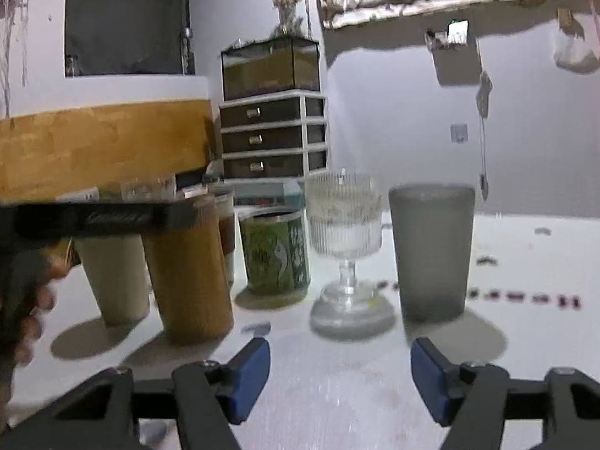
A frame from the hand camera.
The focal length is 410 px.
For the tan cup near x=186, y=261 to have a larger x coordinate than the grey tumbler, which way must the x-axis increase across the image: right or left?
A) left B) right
A

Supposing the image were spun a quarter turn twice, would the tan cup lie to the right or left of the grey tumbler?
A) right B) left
A

